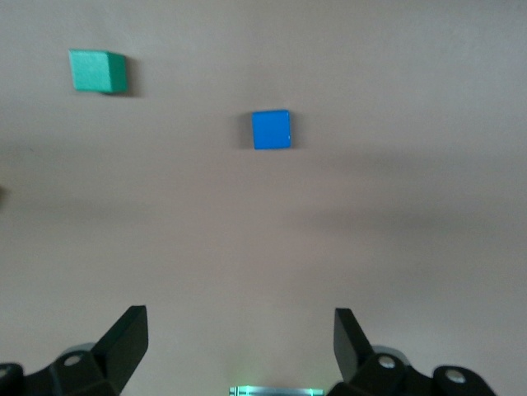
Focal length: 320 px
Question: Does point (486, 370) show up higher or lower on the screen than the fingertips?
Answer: Lower.

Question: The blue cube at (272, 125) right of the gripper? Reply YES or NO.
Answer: YES.

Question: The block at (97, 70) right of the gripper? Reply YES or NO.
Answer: NO.

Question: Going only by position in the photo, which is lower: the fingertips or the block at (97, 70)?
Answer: The fingertips.

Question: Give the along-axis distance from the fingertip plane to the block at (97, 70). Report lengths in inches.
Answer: About 10.4 in.

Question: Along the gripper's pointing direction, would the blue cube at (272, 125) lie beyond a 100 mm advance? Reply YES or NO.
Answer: YES.

